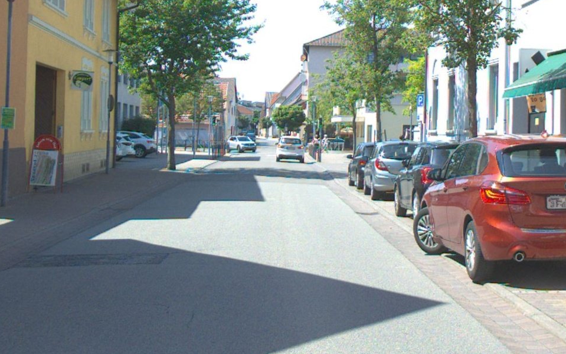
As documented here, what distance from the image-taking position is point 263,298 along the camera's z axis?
8.18 metres

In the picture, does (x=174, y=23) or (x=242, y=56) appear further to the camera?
(x=242, y=56)

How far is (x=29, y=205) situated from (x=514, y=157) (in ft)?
35.8

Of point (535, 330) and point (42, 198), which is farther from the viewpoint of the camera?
point (42, 198)

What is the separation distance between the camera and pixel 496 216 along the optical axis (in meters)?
10.0

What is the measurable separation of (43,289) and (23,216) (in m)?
7.70

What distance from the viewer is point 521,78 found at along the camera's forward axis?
19.3 metres

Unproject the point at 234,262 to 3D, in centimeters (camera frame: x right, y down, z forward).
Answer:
(-55, 91, 1080)

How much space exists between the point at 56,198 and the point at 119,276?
1105 cm

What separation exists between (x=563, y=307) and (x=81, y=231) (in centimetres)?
807

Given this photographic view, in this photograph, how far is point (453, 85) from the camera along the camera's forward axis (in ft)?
101

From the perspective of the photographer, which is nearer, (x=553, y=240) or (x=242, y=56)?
(x=553, y=240)

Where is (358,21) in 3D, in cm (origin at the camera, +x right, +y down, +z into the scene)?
(220, -432, 2757)

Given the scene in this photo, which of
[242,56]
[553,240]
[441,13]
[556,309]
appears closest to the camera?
[556,309]

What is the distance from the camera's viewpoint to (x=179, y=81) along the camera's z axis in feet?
137

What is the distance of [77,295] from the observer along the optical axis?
8201 millimetres

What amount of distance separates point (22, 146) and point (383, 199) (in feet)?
29.4

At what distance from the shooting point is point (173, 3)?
40.0m

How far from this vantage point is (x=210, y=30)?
40953mm

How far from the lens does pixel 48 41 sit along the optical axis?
26231 millimetres

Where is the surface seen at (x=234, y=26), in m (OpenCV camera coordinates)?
(-2.34, -6.93, 45.76)

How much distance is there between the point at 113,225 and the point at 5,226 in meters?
1.64

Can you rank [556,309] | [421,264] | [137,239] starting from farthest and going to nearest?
[137,239] > [421,264] > [556,309]
